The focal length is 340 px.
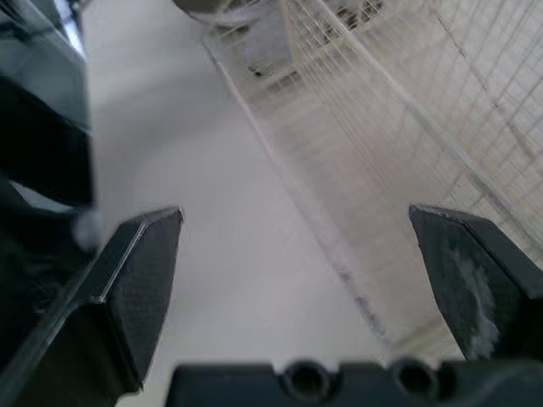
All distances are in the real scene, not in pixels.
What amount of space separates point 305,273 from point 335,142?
12.1cm

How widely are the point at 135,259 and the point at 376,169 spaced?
0.256 metres

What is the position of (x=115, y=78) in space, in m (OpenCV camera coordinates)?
(-0.172, -0.138, 0.373)

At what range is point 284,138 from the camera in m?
0.315

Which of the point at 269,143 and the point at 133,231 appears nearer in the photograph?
the point at 133,231

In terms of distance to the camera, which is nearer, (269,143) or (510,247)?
(510,247)

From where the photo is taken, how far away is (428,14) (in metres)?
0.337

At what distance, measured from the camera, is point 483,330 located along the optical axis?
6.9 cm

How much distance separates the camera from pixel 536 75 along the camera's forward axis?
30.1cm

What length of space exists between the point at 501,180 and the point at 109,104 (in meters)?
0.381

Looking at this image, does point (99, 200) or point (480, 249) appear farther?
point (99, 200)

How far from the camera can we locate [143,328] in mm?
72

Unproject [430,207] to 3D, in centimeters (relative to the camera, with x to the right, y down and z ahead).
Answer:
(4.3, 0.1, 9.2)

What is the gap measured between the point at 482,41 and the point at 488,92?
58 mm

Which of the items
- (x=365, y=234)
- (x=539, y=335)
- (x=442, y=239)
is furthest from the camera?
(x=365, y=234)

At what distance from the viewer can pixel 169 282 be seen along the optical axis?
0.093 m

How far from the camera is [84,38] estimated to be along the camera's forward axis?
1.321 feet

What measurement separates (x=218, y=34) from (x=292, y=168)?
181 mm

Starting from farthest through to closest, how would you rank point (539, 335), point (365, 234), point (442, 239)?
point (365, 234) → point (442, 239) → point (539, 335)

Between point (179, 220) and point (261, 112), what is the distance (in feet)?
0.796

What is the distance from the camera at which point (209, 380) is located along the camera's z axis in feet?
0.156

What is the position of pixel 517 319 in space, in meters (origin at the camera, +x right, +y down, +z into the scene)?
(0.044, 0.021, 0.060)

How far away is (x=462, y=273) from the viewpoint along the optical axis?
0.075 m
